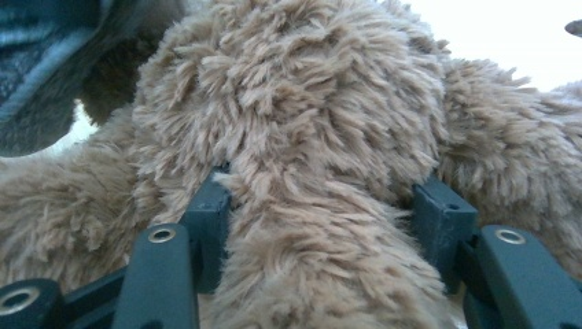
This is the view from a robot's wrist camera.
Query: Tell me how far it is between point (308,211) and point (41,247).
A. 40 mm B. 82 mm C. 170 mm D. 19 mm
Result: B
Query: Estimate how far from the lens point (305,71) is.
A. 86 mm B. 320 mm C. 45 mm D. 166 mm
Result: A
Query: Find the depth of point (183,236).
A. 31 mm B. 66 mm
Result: B
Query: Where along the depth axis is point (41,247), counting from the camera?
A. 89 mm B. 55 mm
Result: A
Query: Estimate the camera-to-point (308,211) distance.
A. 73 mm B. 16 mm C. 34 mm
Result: A
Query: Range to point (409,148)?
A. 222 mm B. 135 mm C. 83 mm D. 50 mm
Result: C
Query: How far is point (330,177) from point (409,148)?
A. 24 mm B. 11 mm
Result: A
